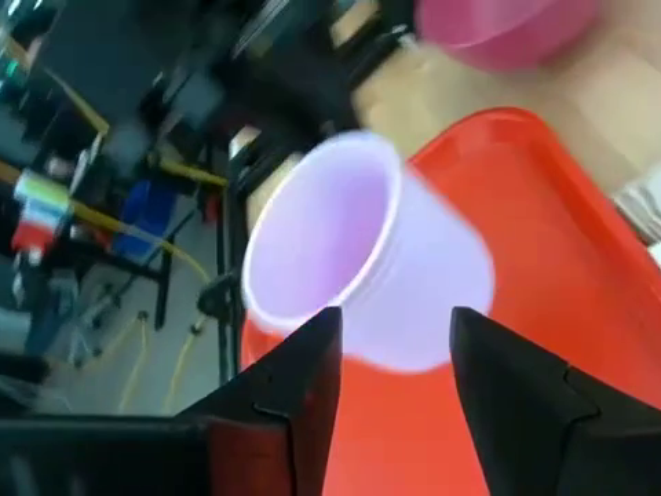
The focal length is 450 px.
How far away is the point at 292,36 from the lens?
0.18 metres

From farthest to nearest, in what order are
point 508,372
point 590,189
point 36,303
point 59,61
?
point 36,303 → point 590,189 → point 59,61 → point 508,372

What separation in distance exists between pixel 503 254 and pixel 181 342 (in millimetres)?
2532

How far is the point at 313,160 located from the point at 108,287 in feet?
13.79

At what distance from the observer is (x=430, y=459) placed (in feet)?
0.98

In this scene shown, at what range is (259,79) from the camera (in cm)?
20.3

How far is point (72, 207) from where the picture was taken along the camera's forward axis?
2096 millimetres

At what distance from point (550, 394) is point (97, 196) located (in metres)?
2.33

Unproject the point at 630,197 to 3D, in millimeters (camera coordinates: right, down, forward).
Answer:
(171, -29, 247)

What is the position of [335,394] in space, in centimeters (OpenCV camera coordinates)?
(0.1, 3.0, 9.1)

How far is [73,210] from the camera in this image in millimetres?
2100

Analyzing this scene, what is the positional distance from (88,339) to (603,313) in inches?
164.69

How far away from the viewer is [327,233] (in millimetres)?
229

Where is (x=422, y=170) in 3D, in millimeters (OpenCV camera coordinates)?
(81, -68, 392)

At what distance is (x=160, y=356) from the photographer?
8.929ft

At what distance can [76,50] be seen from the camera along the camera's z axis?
141mm

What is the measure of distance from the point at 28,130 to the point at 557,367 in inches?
163.86

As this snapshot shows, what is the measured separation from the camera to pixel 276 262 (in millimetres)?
210

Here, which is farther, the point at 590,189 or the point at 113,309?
the point at 113,309

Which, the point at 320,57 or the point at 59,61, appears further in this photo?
the point at 320,57

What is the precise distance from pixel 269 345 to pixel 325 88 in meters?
0.33

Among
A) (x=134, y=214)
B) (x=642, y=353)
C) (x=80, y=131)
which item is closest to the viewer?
(x=642, y=353)
